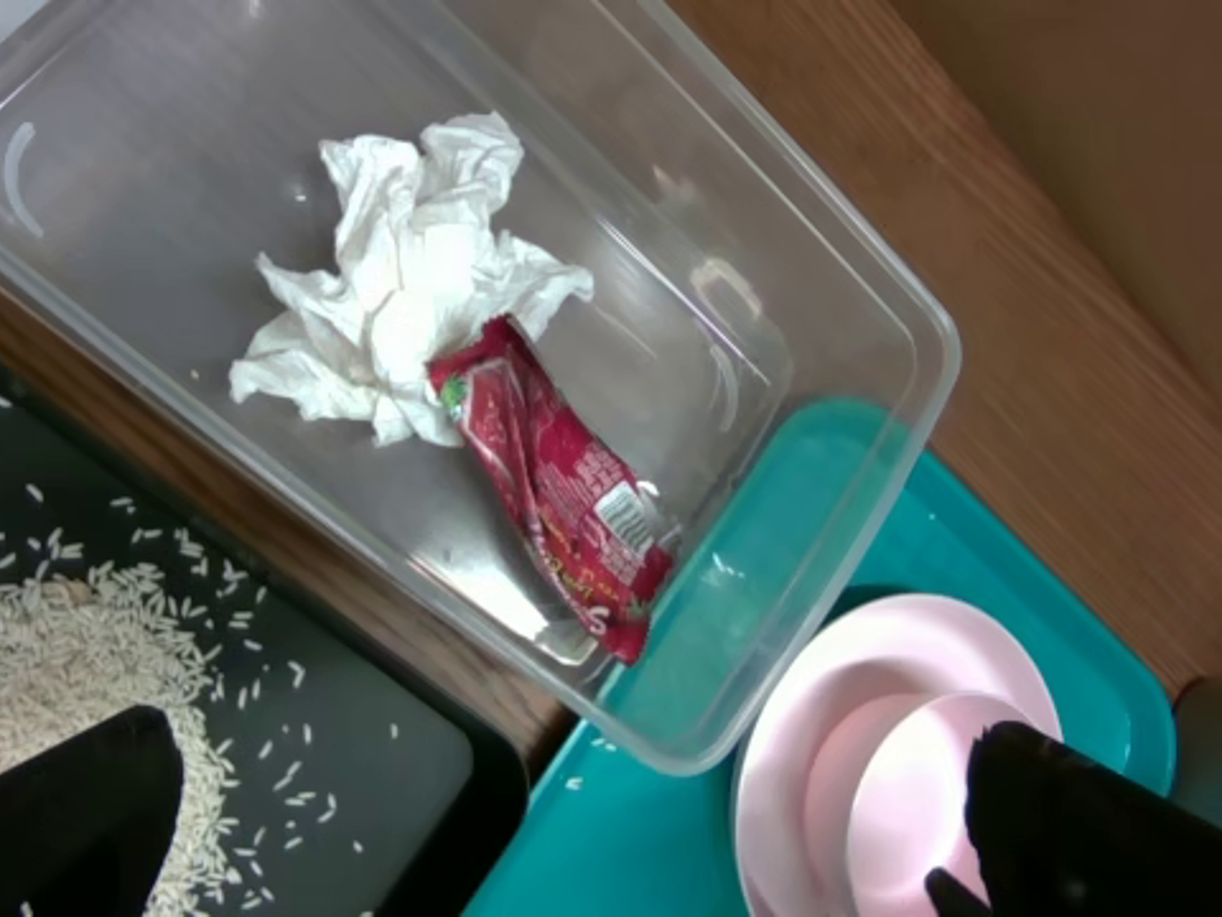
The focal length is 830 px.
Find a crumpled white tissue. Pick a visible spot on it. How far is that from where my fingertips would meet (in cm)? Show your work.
Where the fingertips would meet: at (570, 754), depth ≈ 9.5 cm
Crumpled white tissue: at (385, 281), depth ≈ 27.2 cm
Forward = object depth - fingertip depth = 27.2 - 9.5 = 17.7 cm
Right of the fingertips ≈ -6.3 cm
Down from the fingertips ≈ -9.3 cm
Straight-line distance = √(forward² + right² + down²) = √(17.7² + (-6.3)² + (-9.3)²) = 21.0 cm
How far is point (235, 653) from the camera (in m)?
0.295
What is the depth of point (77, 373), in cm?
28.5
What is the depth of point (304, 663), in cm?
30.3
